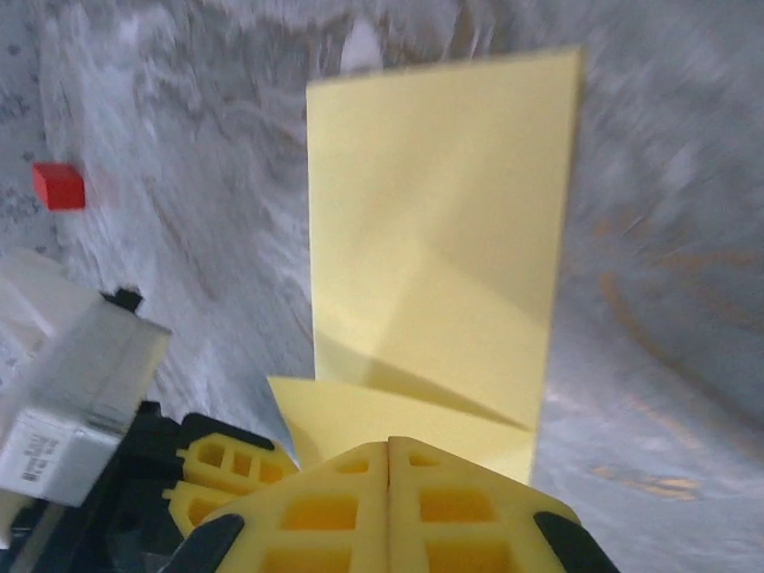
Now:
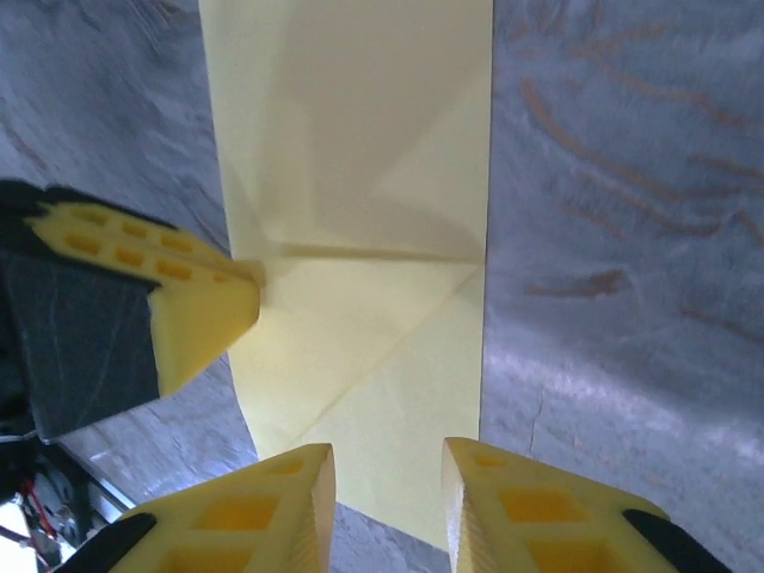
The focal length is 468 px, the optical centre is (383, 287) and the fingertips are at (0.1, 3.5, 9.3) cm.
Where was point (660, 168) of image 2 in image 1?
[741, 394]
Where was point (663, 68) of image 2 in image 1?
[752, 299]
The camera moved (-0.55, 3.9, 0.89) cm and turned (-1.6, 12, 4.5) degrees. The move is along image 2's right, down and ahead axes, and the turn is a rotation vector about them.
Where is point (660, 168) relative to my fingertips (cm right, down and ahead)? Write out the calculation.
Match in image 1: (741, 394)
Lens distortion: small
With the camera's turn undone = (741, 394) rotated by (1.6, -12, -4.5) degrees = (610, 347)
Disparity in y = 347 - 168 = 179 px
Pixels from centre = 347 - 287 = 60 px
Depth = (focal length * move down - pixels from centre * move ahead) / disparity = (468 * 3.9 - 60 * 0.89) / 179 = (1825.2 - 53.4) / 179 = 1771.8 / 179 = 9.9 cm
Right of the camera = (x - centre x) * depth / focal length = (660 - 383) * 9.9 / 468 = 5.9 cm
Down from the camera = (y - centre y) * depth / focal length = (168 - 287) * 9.9 / 468 = -2.5 cm
Offset = (right, down, depth) - fingertips = (5.9, -2.5, 9.9) - (0.1, 3.5, 9.3) = (5.8, -6.0, 0.6) cm
Between the fingers? no
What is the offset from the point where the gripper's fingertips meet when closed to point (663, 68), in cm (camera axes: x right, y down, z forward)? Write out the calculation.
Match in image 1: (752, 299)
Lens distortion: small
With the camera's turn undone = (752, 299) rotated by (1.6, -12, -4.5) degrees = (613, 263)
Disparity in y = 263 - 68 = 195 px
Pixels from centre = 263 - 287 = -24 px
Depth = (focal length * move down - pixels from centre * move ahead) / disparity = (468 * 3.9 - (-24) * 0.89) / 195 = (1825.2 - (-21.36)) / 195 = 1846.56 / 195 = 9.5 cm
Right of the camera = (x - centre x) * depth / focal length = (663 - 383) * 9.5 / 468 = 5.7 cm
Down from the camera = (y - centre y) * depth / focal length = (68 - 287) * 9.5 / 468 = -4.4 cm
Offset = (right, down, depth) - fingertips = (5.7, -4.4, 9.5) - (0.1, 3.5, 9.3) = (5.6, -7.9, 0.2) cm
Between the fingers? no
